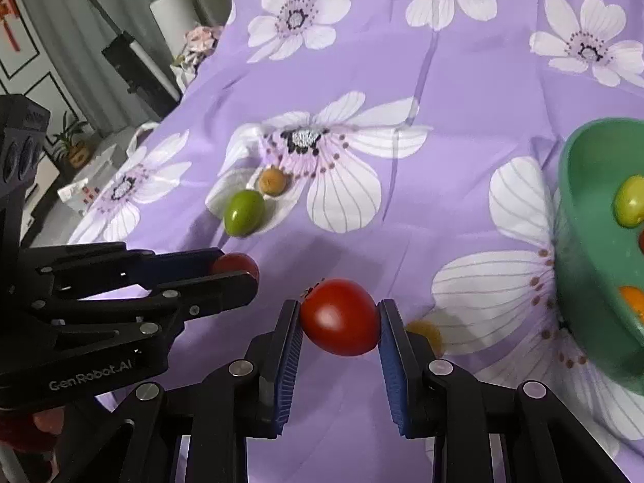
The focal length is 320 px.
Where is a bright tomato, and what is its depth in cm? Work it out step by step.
Position in the image: (339, 316)
Endpoints: (299, 317), (378, 317)
Size in pixels = 378 - 299 = 79 px
True size ≈ 2.8 cm
Depth = focal length · true size / size in pixels = 320 · 2.8 / 79 = 11.3 cm
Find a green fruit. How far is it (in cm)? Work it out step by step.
Position in the image: (245, 209)
Endpoints: (232, 236), (255, 190)
Size in pixels = √((255 - 232)² + (236 - 190)²) = 51 px
True size ≈ 4.5 cm
Depth = focal length · true size / size in pixels = 320 · 4.5 / 51 = 28.2 cm
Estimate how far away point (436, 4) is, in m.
0.451
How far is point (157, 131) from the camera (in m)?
0.505
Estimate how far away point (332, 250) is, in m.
0.247
